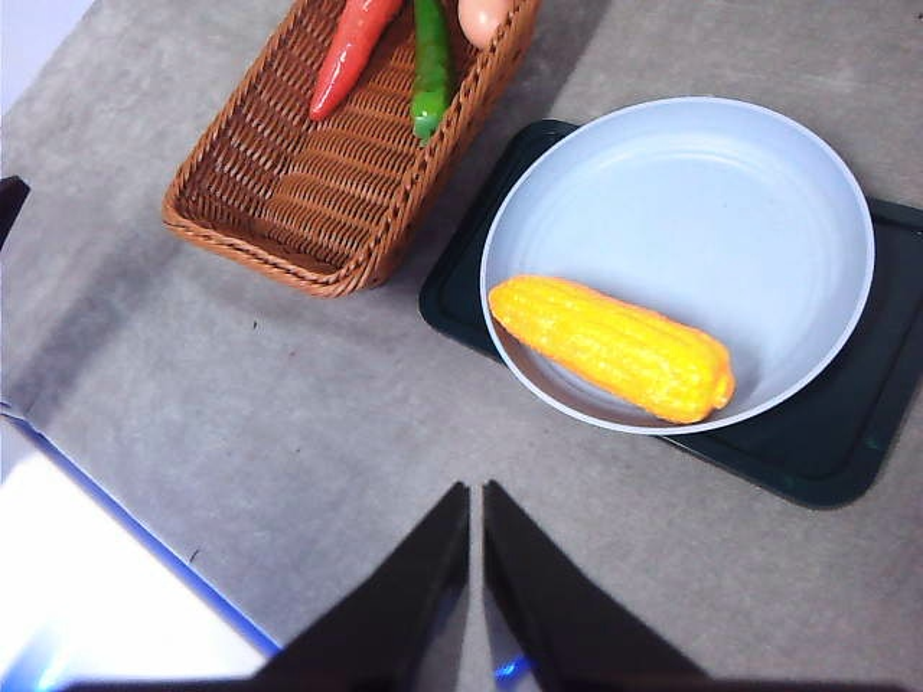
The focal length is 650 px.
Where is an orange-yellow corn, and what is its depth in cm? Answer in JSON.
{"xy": [613, 348], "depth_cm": 31.0}
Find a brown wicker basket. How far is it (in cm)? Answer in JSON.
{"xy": [290, 202], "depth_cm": 48.1}
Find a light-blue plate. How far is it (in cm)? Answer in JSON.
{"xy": [692, 189], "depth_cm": 37.5}
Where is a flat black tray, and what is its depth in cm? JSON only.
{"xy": [808, 449], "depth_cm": 30.7}
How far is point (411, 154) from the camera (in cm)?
45.4
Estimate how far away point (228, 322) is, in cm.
47.0
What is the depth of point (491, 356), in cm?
38.4
